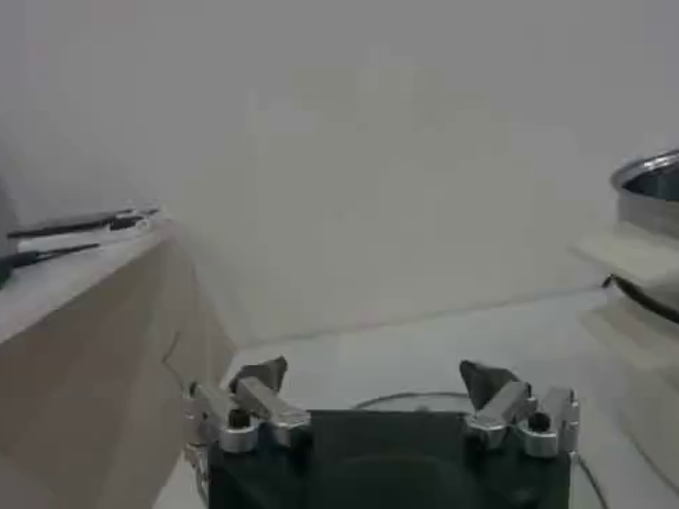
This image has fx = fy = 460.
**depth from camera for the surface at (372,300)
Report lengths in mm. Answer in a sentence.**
Measured from the camera, the surface at (372,300) is 684 mm away.

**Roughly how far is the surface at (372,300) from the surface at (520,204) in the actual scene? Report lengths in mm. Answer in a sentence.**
The real-world distance between the surface at (372,300) and the surface at (520,204) is approximately 252 mm.

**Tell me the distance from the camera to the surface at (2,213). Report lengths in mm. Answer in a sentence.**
The camera is separated from the surface at (2,213) by 693 mm.

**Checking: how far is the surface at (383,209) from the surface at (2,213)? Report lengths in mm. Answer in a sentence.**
The Euclidean distance from the surface at (383,209) to the surface at (2,213) measures 569 mm.

